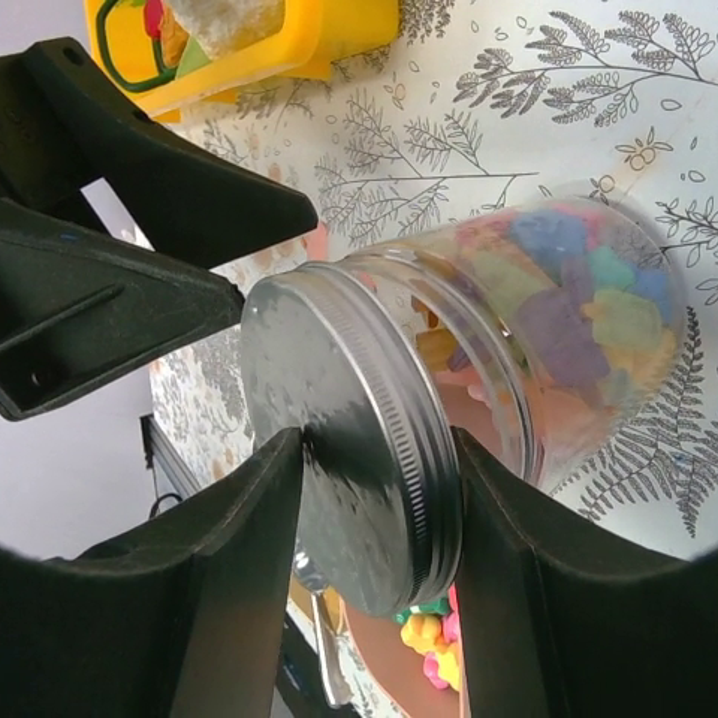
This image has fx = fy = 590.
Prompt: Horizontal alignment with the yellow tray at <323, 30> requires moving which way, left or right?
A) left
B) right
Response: A

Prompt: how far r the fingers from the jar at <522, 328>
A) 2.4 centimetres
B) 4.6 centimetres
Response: B

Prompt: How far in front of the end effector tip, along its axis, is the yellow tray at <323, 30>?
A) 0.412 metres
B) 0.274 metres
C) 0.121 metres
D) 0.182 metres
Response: D

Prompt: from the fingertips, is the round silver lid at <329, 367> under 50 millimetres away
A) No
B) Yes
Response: B

